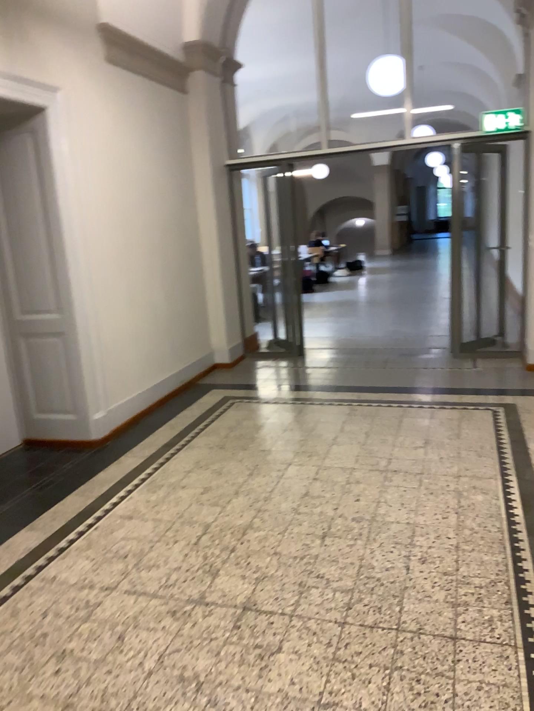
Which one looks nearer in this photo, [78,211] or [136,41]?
[78,211]

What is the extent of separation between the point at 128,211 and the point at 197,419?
5.82 ft

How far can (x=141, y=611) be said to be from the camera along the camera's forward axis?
94.3 inches

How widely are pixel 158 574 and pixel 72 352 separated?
2.09 meters

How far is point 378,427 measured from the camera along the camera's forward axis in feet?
14.1

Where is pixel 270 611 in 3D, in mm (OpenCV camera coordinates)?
(16, 1039, 2340)

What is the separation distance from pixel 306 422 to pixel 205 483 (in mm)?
1181

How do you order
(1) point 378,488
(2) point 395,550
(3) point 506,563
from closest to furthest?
(3) point 506,563, (2) point 395,550, (1) point 378,488

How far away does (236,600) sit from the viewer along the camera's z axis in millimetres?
2426

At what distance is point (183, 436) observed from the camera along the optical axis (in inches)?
173

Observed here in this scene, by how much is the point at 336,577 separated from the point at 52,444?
272 centimetres

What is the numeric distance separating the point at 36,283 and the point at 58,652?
2.77 meters

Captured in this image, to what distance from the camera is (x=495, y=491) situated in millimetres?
3197

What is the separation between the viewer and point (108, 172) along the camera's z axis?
4.52m

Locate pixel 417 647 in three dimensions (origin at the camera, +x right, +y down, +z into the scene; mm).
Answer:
(533, 1056, 2092)

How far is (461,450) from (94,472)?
2.37 m

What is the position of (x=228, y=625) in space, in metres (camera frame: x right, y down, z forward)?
(-0.14, 1.06, 2.27)

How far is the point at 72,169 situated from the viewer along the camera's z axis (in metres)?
4.14

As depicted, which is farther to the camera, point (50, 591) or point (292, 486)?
point (292, 486)

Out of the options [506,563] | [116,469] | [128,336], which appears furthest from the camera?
[128,336]

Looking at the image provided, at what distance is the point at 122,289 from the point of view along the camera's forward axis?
473 cm

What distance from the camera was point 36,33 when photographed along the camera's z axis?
375 centimetres

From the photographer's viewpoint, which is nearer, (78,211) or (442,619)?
(442,619)
